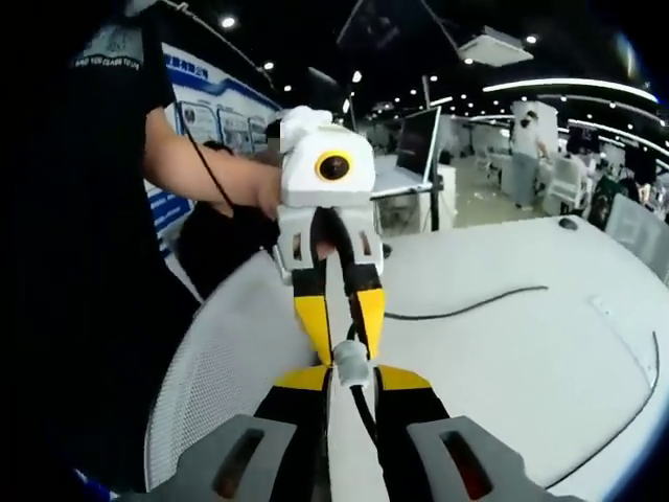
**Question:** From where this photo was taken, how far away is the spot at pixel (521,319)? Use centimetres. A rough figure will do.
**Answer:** 30 cm.

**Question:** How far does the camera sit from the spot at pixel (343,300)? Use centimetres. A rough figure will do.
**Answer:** 44 cm.

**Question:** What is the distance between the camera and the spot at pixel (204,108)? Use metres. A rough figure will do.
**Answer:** 1.40 m.

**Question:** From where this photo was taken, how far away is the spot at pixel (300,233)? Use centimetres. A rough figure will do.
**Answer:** 17 cm.

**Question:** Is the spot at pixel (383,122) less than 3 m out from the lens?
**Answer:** No.

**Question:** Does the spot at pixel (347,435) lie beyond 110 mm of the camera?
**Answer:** Yes.

